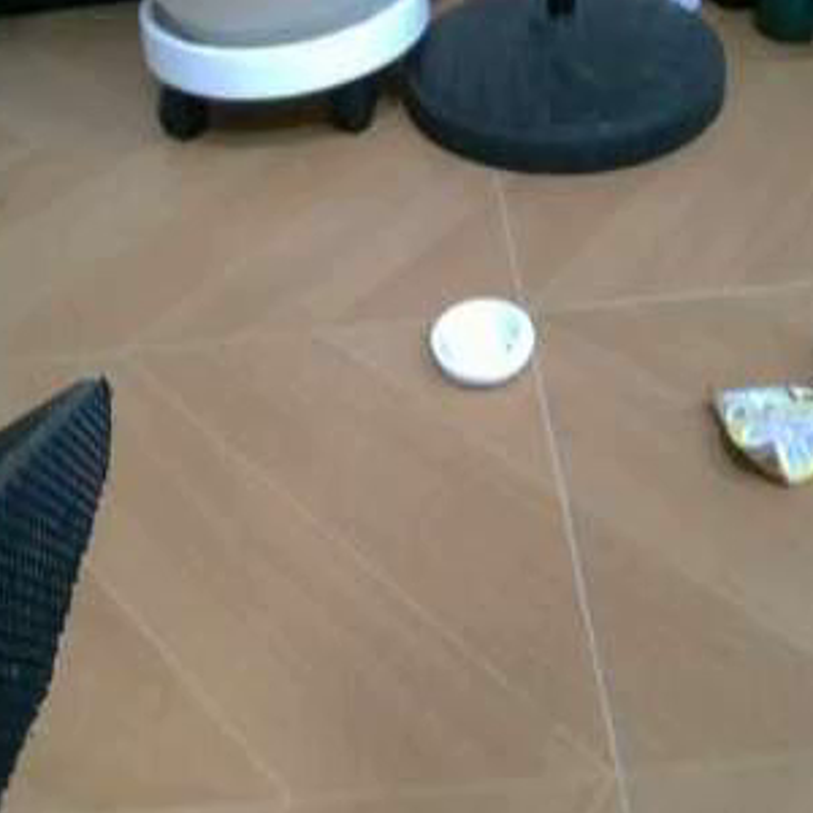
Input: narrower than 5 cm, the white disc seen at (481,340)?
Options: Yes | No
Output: No
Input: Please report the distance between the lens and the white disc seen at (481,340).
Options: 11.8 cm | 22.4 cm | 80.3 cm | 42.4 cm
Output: 80.3 cm
